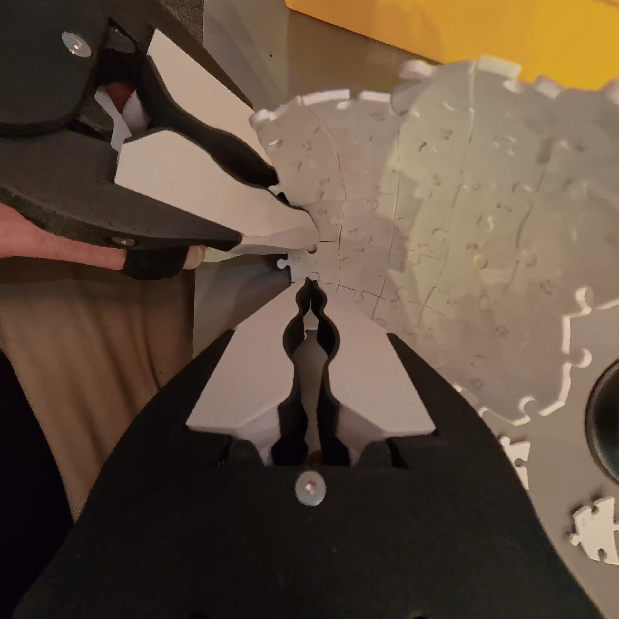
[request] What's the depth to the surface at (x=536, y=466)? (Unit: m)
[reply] 0.156 metres
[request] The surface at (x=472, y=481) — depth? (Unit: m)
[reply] 0.054 metres
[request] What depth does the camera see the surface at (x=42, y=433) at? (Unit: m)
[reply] 0.155 metres
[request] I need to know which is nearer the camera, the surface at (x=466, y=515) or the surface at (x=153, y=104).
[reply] the surface at (x=466, y=515)
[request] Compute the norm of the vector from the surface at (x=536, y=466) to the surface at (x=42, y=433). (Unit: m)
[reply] 0.297 metres
